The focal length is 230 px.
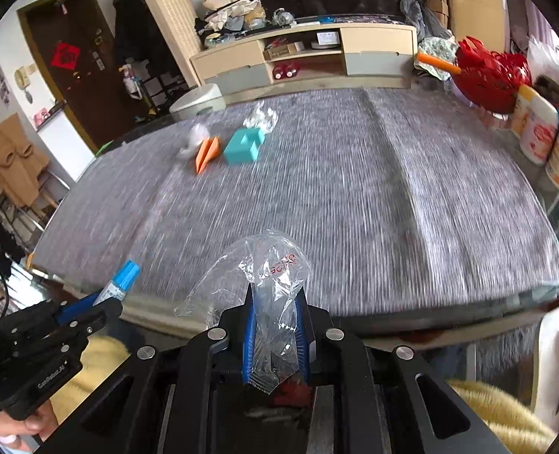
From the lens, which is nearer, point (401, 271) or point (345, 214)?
point (401, 271)

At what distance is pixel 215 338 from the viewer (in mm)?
72

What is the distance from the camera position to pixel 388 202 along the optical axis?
0.641ft

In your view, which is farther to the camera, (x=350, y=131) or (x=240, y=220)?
(x=350, y=131)

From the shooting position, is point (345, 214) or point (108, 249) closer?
point (345, 214)

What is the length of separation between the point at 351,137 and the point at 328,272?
0.186m

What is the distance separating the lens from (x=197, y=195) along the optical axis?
269mm

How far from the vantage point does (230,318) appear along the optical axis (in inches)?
3.43

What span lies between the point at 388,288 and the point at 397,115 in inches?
10.59

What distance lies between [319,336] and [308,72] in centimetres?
168.4

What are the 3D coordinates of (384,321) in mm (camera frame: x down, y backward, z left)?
(65, -140, -74)

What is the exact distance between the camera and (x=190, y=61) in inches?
47.01

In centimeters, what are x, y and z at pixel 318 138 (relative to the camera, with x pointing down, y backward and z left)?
(-11.5, -28.3, -5.1)

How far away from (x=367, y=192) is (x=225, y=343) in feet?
0.616

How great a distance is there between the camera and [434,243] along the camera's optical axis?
0.159 meters

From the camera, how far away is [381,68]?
1.091 m

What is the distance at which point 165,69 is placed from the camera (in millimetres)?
1498

